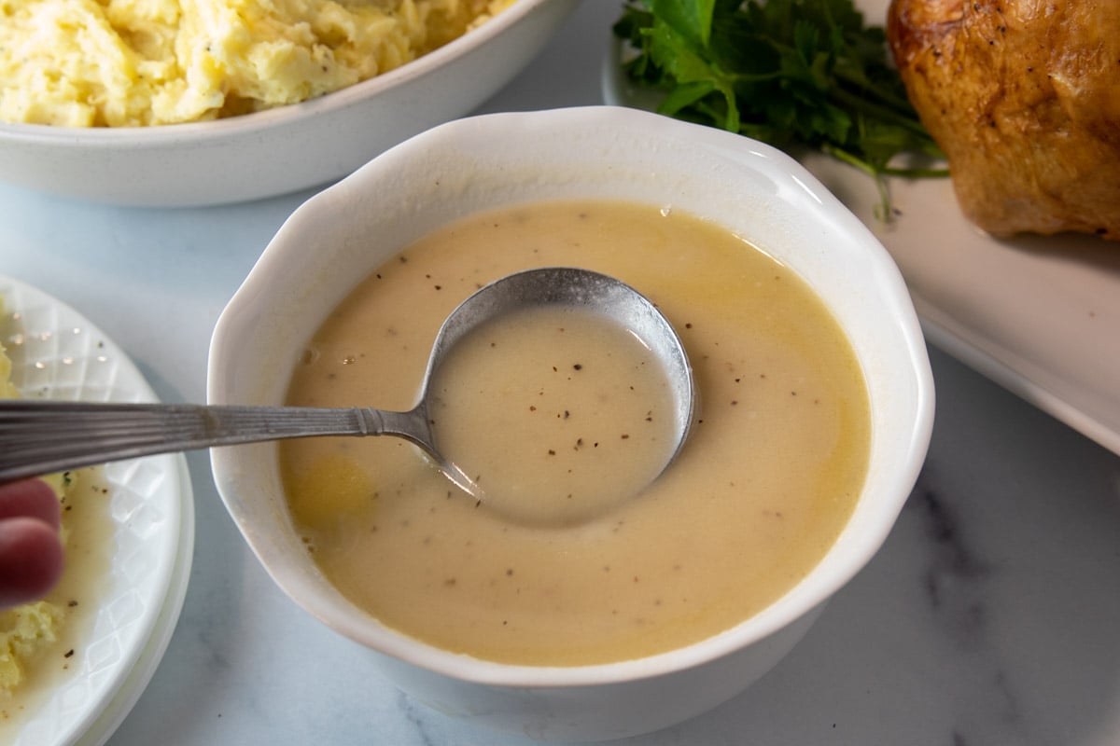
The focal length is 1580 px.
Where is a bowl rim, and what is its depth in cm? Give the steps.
Position in the image: (756, 621)
Opposite edges: (230, 302), (913, 481)
Size in the image = √((913 − 230)² + (481 − 302)²) = 706 px
Physical size ≈ 13.5 cm
Depth = focal length × physical size / size in the image = 1580 × 13.5 / 706 = 30.2 cm
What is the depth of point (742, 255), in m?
0.362
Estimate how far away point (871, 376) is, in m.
0.335
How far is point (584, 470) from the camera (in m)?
0.325
